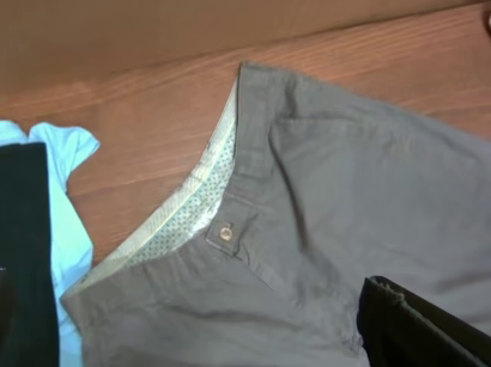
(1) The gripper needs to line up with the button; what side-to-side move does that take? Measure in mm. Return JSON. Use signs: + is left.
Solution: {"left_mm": -45}
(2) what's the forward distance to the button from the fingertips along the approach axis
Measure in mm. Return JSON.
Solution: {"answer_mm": 314}
